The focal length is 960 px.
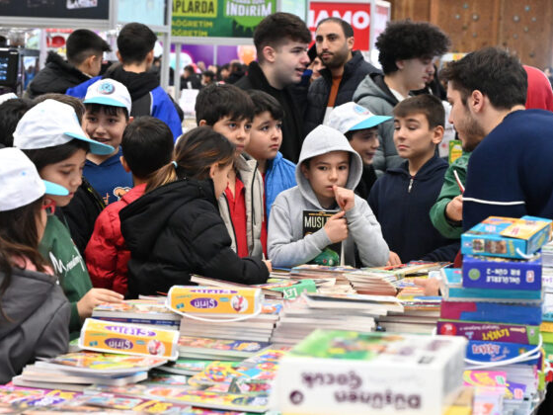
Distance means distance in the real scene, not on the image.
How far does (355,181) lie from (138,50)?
2.12 m

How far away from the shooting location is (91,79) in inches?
234

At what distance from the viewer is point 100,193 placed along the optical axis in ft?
15.0

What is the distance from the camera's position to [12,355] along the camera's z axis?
101 inches

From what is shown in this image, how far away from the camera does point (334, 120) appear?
4945mm

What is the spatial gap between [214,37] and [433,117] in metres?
4.31

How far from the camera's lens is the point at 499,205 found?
3.19 metres

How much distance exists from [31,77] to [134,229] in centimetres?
539

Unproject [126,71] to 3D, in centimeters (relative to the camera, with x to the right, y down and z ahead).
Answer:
(-90, -82, 577)

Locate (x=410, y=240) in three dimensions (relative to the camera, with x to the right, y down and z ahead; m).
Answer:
(0.65, 0.16, 4.64)

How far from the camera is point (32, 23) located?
6.93m

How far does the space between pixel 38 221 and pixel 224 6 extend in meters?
6.21

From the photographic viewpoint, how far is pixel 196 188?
11.4ft

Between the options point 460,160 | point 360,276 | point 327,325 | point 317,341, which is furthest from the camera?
point 460,160

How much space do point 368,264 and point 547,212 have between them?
1057 millimetres

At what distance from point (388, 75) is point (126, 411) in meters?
4.03

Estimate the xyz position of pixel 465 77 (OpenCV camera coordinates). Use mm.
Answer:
(675, -464, 3409)

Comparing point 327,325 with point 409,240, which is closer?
point 327,325

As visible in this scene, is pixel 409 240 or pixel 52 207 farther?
pixel 409 240

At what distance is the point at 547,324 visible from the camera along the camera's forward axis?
9.42ft

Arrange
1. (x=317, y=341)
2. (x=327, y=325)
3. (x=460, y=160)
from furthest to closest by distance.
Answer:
(x=460, y=160), (x=327, y=325), (x=317, y=341)

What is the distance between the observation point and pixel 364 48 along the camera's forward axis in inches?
406

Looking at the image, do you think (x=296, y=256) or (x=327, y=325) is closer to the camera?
(x=327, y=325)
